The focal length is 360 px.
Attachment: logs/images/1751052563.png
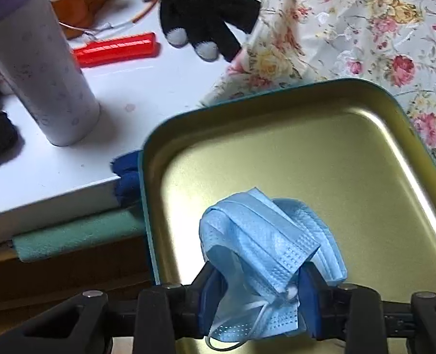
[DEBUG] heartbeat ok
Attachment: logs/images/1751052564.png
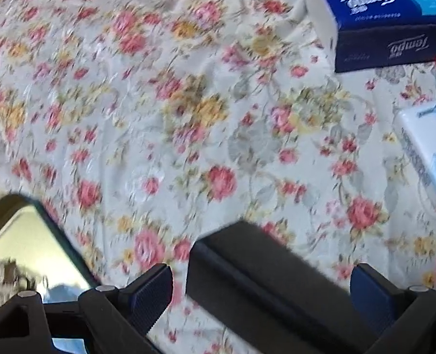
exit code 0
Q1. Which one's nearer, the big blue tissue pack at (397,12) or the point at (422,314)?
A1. point at (422,314)

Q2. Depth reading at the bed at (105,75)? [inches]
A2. 12.3

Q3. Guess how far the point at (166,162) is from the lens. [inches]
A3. 10.5

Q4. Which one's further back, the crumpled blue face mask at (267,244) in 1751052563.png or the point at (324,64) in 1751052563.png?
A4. point at (324,64) in 1751052563.png

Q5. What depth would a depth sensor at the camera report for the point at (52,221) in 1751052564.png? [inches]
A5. 12.7

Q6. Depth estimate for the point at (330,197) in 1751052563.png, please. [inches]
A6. 9.7

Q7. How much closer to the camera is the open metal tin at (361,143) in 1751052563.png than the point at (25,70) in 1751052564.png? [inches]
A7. 3.3

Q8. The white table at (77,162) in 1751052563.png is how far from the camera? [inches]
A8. 11.9

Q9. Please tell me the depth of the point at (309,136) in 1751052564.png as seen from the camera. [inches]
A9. 10.1

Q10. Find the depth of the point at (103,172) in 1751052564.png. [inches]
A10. 11.0

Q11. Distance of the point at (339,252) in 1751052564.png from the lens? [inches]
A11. 8.7

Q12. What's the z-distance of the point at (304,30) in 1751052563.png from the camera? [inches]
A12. 12.0

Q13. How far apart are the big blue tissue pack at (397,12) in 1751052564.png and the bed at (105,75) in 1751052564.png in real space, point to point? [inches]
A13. 10.0

